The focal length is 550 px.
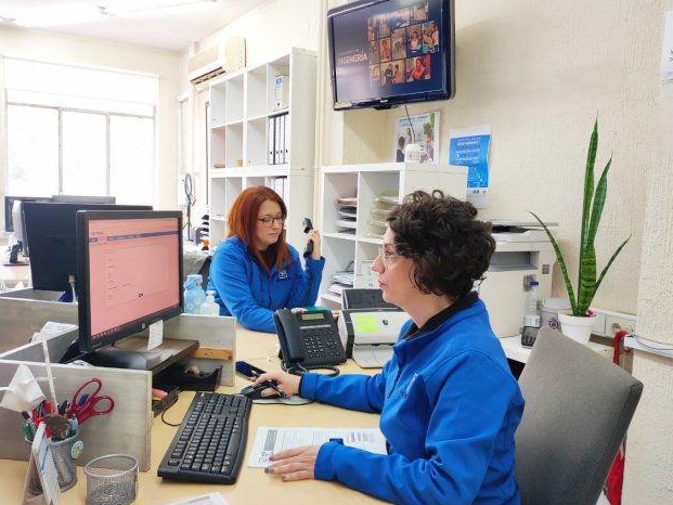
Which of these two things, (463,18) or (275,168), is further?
(275,168)

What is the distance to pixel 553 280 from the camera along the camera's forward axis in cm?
246

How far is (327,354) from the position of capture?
1831 millimetres

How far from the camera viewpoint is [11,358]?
3.84 ft

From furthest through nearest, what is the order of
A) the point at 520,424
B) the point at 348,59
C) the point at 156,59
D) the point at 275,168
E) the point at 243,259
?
the point at 156,59 → the point at 275,168 → the point at 348,59 → the point at 243,259 → the point at 520,424

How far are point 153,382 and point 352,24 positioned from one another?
234 centimetres

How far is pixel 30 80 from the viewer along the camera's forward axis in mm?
6286

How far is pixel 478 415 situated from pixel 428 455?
0.50 feet

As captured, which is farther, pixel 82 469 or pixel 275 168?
pixel 275 168

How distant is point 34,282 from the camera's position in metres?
2.10

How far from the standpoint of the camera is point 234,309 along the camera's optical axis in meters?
2.39

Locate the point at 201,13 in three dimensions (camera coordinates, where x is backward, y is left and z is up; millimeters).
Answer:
(-5430, 1322, 2332)

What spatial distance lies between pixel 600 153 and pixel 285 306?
156cm

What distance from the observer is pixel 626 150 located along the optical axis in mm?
2194

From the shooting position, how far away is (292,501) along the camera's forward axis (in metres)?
1.03

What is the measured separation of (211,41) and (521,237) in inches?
199

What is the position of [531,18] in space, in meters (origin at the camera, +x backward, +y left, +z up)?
(-2.58, -0.91, 1.09)

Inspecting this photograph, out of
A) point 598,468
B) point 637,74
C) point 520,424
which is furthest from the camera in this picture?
point 637,74

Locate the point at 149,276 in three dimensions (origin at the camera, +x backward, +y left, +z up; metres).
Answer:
(-1.47, 0.50, -0.06)

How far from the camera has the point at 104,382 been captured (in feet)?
3.63

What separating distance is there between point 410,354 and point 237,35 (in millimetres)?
5052

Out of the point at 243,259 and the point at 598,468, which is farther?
the point at 243,259

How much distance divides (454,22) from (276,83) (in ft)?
5.21
